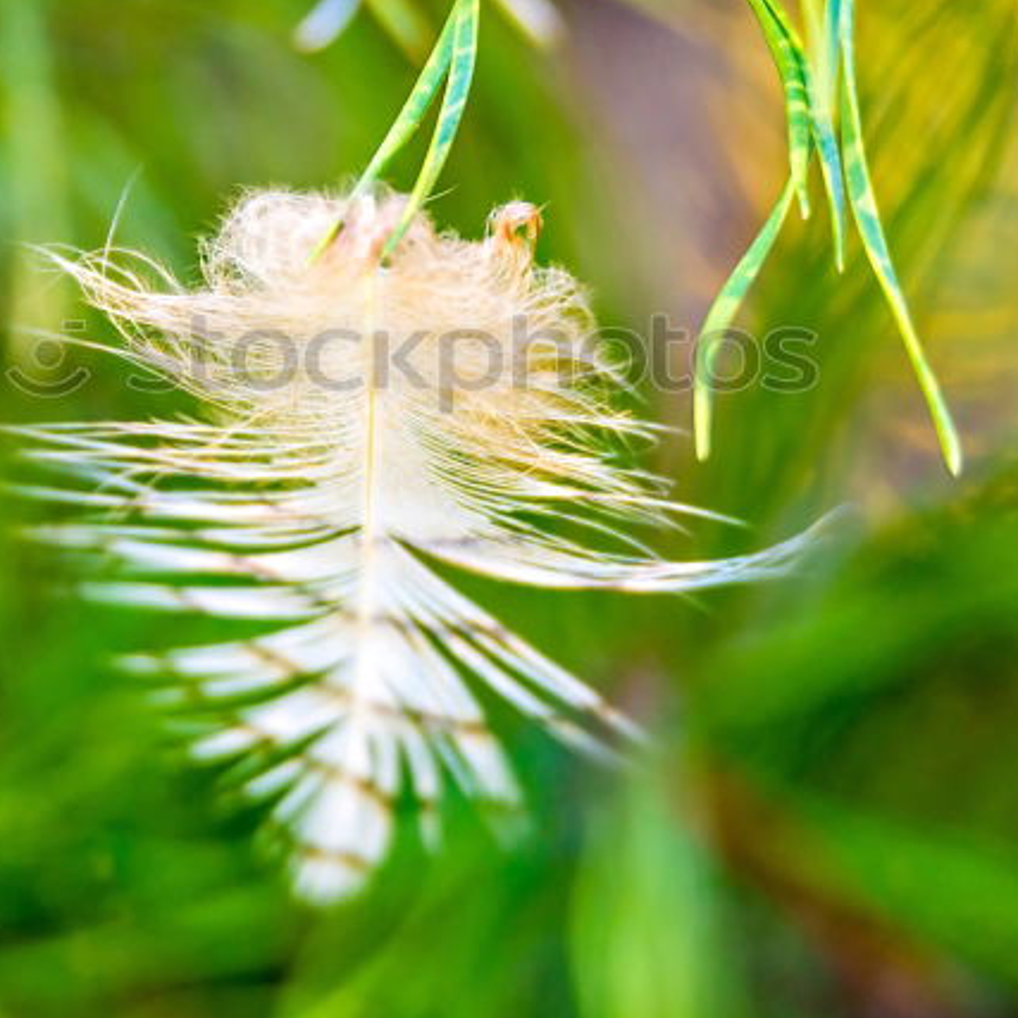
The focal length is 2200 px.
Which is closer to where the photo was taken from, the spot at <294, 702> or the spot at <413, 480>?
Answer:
the spot at <413, 480>
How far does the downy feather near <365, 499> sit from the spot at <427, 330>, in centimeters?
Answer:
1.3 centimeters
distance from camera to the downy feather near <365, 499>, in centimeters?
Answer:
14.3 centimeters
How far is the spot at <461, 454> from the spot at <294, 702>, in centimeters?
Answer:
3.8 centimeters
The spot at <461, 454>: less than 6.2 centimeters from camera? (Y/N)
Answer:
N
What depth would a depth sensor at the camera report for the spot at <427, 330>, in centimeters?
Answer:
13.8 centimeters
